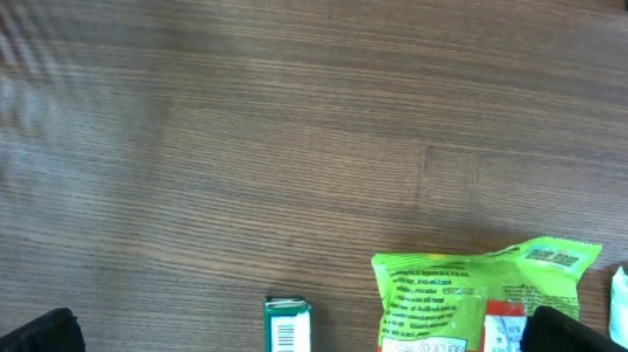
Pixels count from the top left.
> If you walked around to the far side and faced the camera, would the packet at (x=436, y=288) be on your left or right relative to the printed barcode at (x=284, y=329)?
Left
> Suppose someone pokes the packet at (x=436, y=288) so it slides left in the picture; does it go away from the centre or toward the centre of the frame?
Toward the centre
